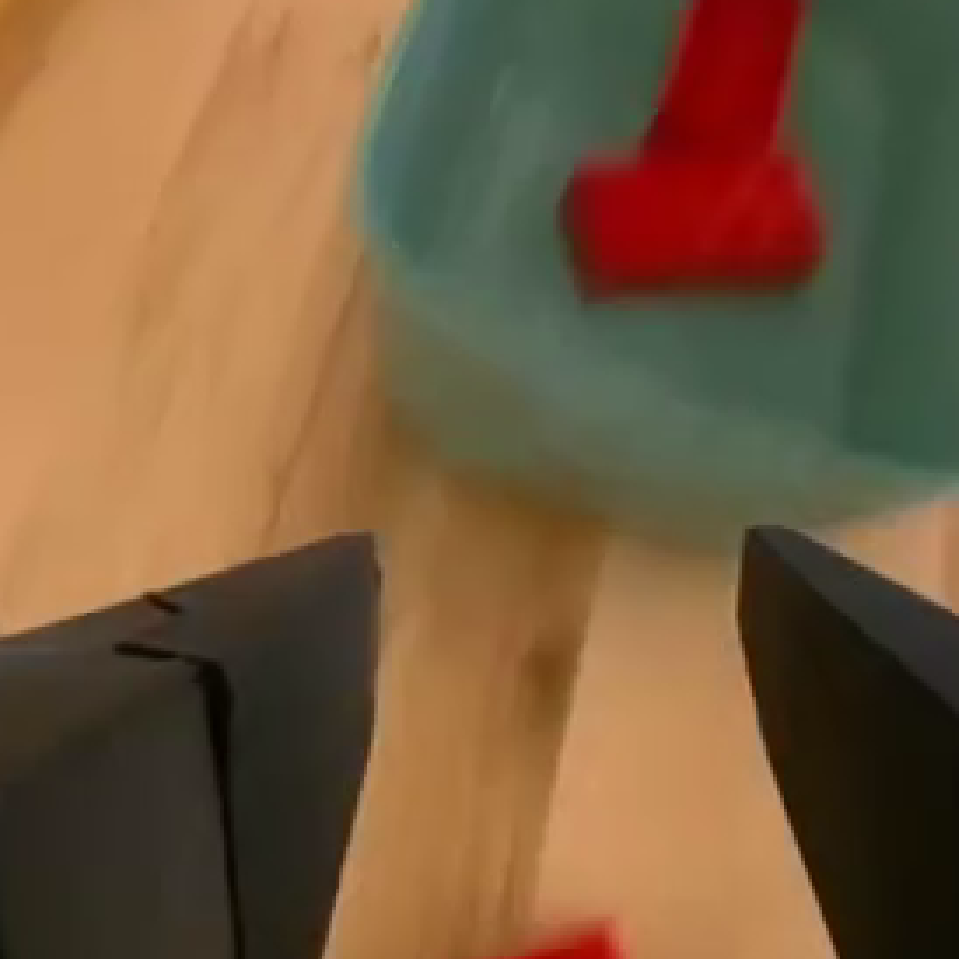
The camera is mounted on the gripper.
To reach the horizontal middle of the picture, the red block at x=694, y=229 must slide left.
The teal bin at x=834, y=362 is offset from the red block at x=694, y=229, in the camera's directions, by 4.0 cm right, 3.4 cm down and 1.1 cm forward.
